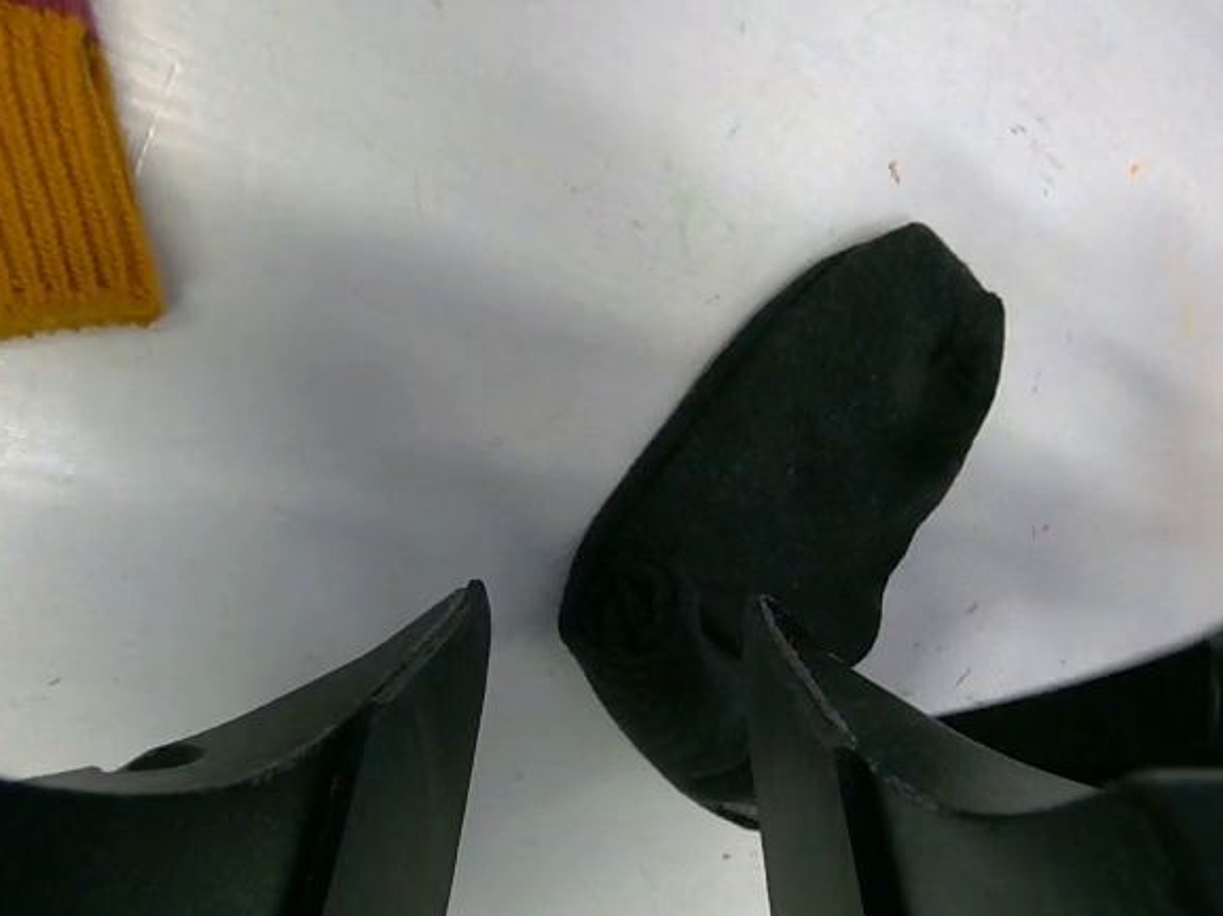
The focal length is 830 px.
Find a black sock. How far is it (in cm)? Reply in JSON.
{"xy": [809, 474], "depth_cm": 22.0}
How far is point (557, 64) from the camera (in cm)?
16.0
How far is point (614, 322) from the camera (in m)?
0.18
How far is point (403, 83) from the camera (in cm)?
14.7
